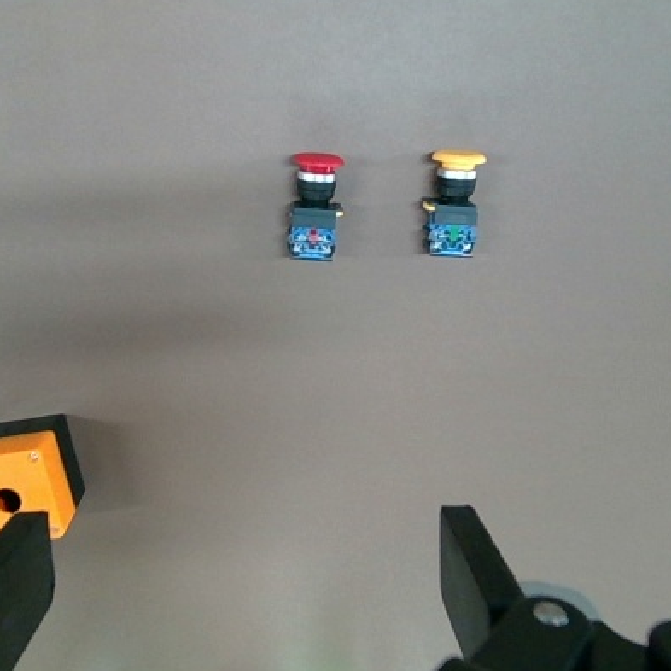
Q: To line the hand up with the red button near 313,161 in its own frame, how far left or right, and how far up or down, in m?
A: 0.032 m to the right / 0.108 m up
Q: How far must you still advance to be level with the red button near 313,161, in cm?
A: 33.3 cm
